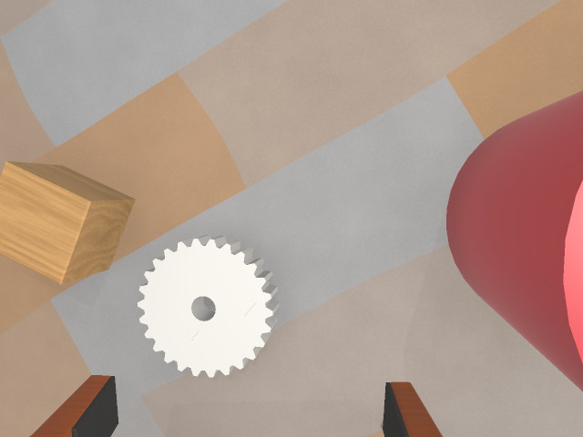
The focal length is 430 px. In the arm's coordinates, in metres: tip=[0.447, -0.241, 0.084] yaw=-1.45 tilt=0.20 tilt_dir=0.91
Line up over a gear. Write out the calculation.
Gear: at (189, 312)
Where the gripper would land: (300, 305)
Offset right in the picture ≈ -0.044 m
Offset up in the picture ≈ -0.002 m
Picture right, in the arm's axes = (cos(yaw), sin(yaw)) = (cos(-1.45), sin(-1.45)) = (0.121, -0.993)
Picture up, in the arm's axes = (-sin(yaw), cos(yaw)) = (0.993, 0.121)
Move = offset right · picture right + offset up · picture up = -0.044 · (0.121, -0.993) + (-0.002) · (0.993, 0.121) = (-0.007, 0.043) m
New position = tip + move = (0.447, -0.241) + (-0.007, 0.043) = (0.440, -0.198) m
Length of the move = √((-0.007)² + 0.043²) = 0.044 m
Lined up before the move (within 0.02 m)? 0.044 ≥ 0.02, so no
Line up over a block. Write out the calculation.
Block: at (59, 220)
Where the gripper would land: (300, 305)
Offset right in the picture ≈ -0.085 m
Offset up in the picture ≈ 0.036 m
Picture right, in the arm's axes = (cos(yaw), sin(yaw)) = (cos(-1.45), sin(-1.45)) = (0.121, -0.993)
Picture up, in the arm's axes = (-sin(yaw), cos(yaw)) = (0.993, 0.121)
Move = offset right · picture right + offset up · picture up = -0.085 · (0.121, -0.993) + 0.036 · (0.993, 0.121) = (0.025, 0.089) m
New position = tip + move = (0.447, -0.241) + (0.025, 0.089) = (0.472, -0.152) m
Length of the move = √(0.025² + 0.089²) = 0.092 m
Lined up before the move (within 0.02 m)? 0.092 ≥ 0.02, so no
